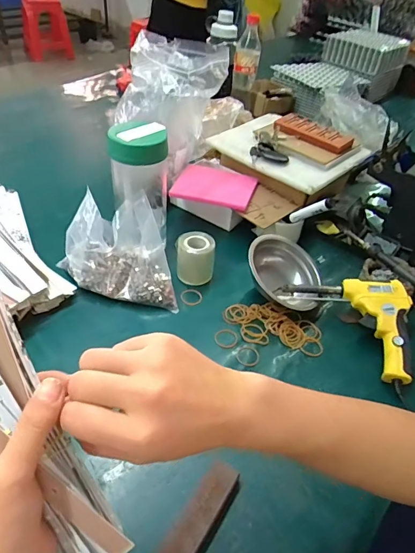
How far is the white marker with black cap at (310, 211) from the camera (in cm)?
68.9
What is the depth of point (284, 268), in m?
0.589
